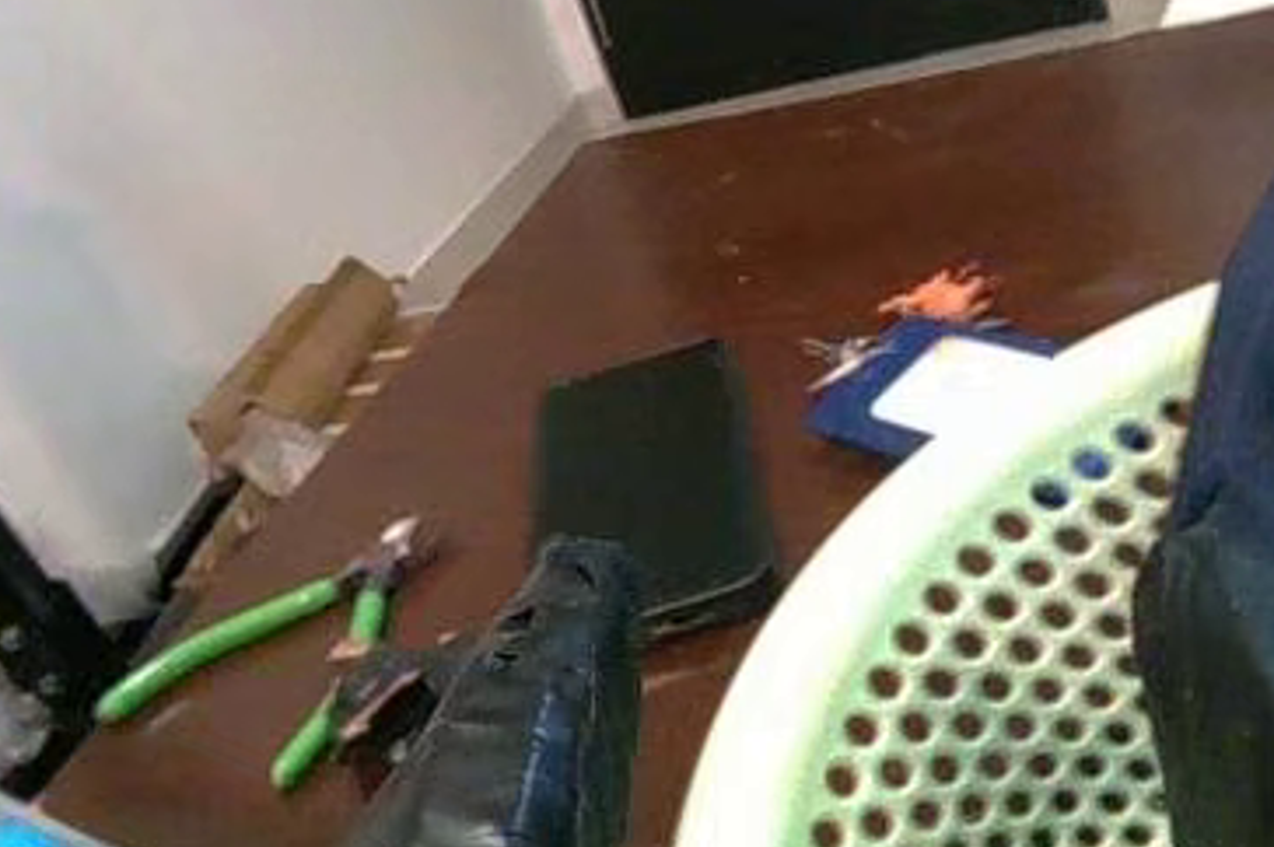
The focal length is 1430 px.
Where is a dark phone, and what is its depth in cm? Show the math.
Location: (642, 439)
Edge pixels: (536, 516), (752, 475)
Size in the image = sqrt((752 - 536)**2 + (516 - 475)**2) = 220 px
True size ~ 7.5 cm
Distance = focal length * true size / size in the image = 1430 * 7.5 / 220 = 48.8 cm
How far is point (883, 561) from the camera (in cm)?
25.5
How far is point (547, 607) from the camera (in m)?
0.09
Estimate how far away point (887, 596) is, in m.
0.25
